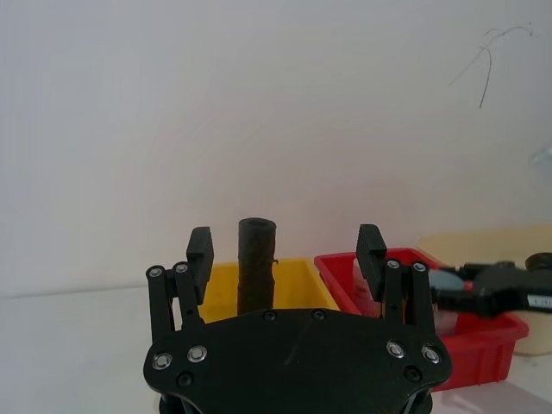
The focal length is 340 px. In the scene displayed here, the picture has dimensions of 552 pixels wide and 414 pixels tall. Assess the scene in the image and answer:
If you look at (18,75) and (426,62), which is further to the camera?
(426,62)

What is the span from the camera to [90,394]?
1.245 ft

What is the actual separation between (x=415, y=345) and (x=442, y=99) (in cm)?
61.1

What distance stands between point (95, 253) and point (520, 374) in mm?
648

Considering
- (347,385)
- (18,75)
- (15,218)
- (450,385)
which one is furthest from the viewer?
(15,218)

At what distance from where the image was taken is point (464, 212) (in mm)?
681

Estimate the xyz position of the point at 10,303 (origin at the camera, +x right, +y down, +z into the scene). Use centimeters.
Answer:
(-45.2, 15.7, 57.2)

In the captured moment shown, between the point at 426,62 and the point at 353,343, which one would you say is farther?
the point at 426,62

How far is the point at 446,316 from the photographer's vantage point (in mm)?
364

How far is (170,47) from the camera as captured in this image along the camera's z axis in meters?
0.518

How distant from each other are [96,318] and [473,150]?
2.370 ft

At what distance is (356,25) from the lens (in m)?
0.545

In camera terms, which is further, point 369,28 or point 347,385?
point 369,28

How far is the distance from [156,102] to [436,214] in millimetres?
556

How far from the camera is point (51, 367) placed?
1.382 feet

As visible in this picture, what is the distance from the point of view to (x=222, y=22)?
0.518 meters

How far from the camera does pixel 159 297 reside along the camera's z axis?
13.6 cm

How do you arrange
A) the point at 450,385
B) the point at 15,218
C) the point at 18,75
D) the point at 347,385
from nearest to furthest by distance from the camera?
the point at 347,385
the point at 450,385
the point at 18,75
the point at 15,218

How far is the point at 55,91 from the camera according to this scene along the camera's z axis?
1.693ft

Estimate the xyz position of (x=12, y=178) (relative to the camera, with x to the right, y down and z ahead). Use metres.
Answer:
(-0.425, -0.051, 0.542)

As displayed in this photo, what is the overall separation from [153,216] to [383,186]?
0.420m

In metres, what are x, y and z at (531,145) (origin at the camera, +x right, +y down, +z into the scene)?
(0.501, -0.129, 0.661)

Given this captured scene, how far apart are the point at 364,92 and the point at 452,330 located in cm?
39.5
